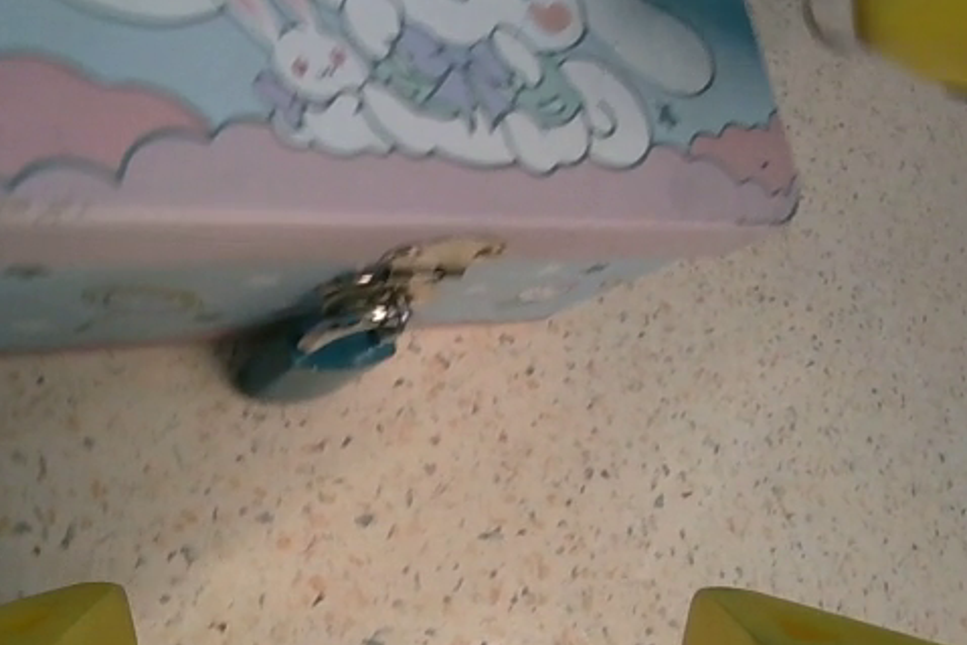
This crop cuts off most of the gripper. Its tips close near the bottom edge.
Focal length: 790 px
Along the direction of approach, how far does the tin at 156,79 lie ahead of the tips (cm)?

3.0 centimetres.

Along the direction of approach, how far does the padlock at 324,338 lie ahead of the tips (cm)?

6.1 centimetres.

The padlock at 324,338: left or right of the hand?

Left, judging by the image.

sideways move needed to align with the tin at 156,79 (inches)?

Approximately 1.2 inches left.

